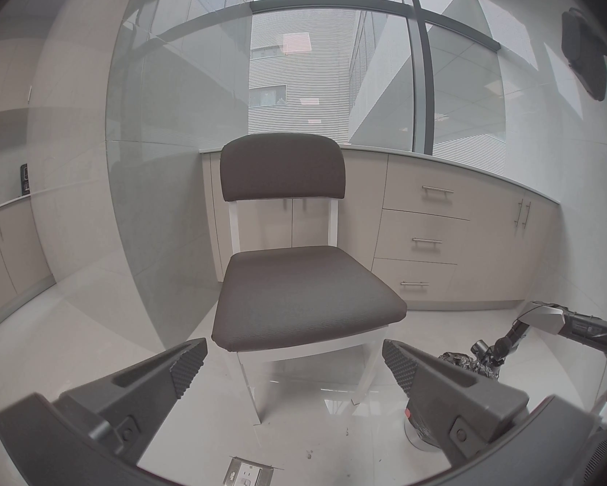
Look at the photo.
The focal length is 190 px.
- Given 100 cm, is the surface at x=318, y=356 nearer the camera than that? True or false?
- true
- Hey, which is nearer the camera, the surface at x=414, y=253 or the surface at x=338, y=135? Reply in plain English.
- Of the surface at x=338, y=135 and the surface at x=414, y=253, the one nearer the lens is the surface at x=414, y=253.
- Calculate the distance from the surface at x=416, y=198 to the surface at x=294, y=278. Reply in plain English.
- Taking depth into account, the surface at x=416, y=198 and the surface at x=294, y=278 are 63.6 cm apart.
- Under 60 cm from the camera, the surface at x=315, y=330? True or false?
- true
